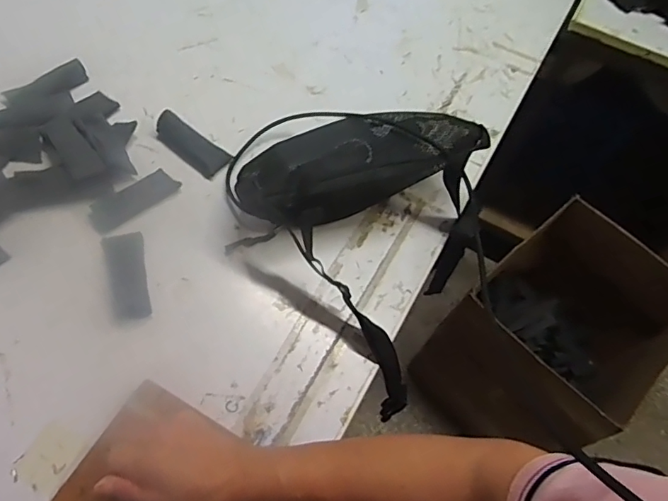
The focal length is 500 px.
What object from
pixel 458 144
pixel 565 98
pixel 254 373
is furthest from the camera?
pixel 565 98

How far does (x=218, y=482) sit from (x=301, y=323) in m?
0.187

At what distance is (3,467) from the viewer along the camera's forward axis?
43.4cm

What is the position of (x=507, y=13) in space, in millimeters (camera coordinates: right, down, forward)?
(291, -400, 869)

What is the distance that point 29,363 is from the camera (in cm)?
48.5

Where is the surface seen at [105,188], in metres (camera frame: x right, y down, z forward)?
(-0.275, -0.074, 0.587)

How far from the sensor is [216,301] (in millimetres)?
545

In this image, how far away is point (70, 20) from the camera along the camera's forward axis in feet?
2.444

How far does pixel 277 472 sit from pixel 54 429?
0.736 ft

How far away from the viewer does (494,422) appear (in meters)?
1.091

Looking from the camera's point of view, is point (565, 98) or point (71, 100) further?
point (565, 98)

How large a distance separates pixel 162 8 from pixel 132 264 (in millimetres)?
479

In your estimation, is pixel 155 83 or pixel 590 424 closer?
pixel 155 83

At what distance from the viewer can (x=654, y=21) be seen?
89.2 centimetres

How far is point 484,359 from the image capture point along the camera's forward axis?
1.003m

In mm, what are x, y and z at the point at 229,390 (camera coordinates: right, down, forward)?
(-104, 140, 496)

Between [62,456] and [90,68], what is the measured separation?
0.523 meters

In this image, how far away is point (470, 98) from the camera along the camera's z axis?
75.6cm

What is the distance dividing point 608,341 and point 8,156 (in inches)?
47.91

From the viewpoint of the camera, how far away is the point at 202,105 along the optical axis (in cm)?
69.6

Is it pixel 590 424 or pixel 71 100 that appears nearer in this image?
pixel 71 100

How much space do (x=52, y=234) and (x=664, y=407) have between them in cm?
148.3

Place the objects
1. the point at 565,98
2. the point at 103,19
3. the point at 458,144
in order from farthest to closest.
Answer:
the point at 565,98
the point at 103,19
the point at 458,144
